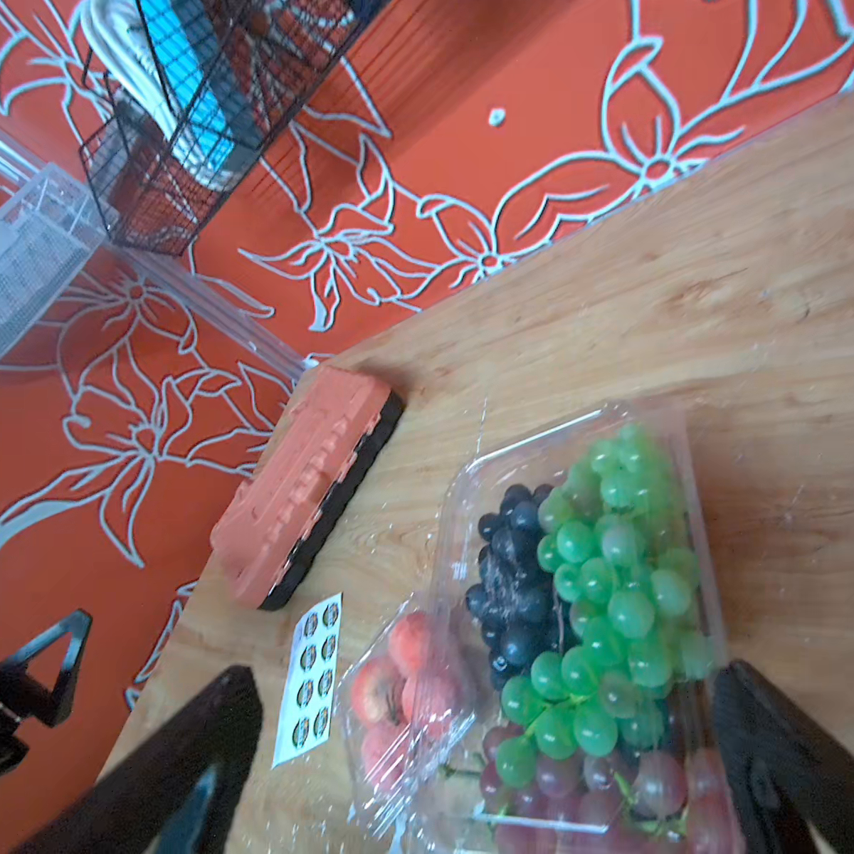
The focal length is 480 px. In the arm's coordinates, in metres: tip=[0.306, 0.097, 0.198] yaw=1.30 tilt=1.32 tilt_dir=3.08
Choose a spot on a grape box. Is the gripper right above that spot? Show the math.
Grape box: pixel (597, 592)
Going straight down, the gripper lands at: (775, 814)
Error right in the picture ≈ -0.026 m
Error up in the picture ≈ 0.068 m
Picture right, in the arm's axes = (cos(yaw), sin(yaw)) = (cos(1.30), sin(1.30)) = (0.267, 0.964)
Picture up, in the arm's axes = (-sin(yaw), cos(yaw)) = (-0.964, 0.267)
Move = error right * picture right + error up * picture up = -0.026 * (0.267, 0.964) + 0.068 * (-0.964, 0.267) = (-0.072, -0.007) m
Goal = tip + move = (0.306, 0.097) + (-0.072, -0.007) = (0.234, 0.090) m
Distance to move = sqrt((-0.072)^2 + (-0.007)^2) = 0.072 m
Lined up (within 0.02 m)? 0.072 >= 0.02, so no
